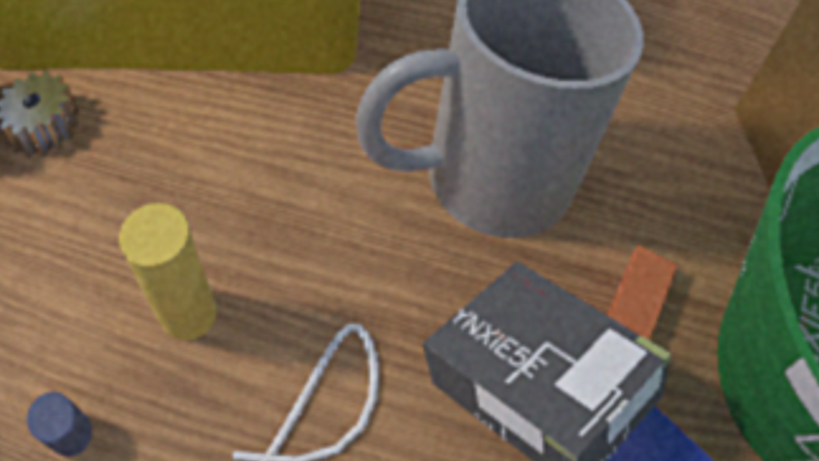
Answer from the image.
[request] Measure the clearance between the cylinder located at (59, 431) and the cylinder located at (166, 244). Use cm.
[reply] 4.8
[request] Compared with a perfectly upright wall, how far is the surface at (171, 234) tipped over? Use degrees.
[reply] 89
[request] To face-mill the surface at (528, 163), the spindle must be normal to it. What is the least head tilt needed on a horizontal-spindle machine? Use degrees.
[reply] 0
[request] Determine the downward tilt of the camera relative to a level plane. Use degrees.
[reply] 59
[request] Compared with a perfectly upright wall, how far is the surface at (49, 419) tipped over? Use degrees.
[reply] 90
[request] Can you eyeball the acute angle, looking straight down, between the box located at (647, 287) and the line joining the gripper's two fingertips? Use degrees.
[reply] 62
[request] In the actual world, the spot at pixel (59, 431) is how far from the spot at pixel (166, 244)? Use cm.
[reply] 8.3
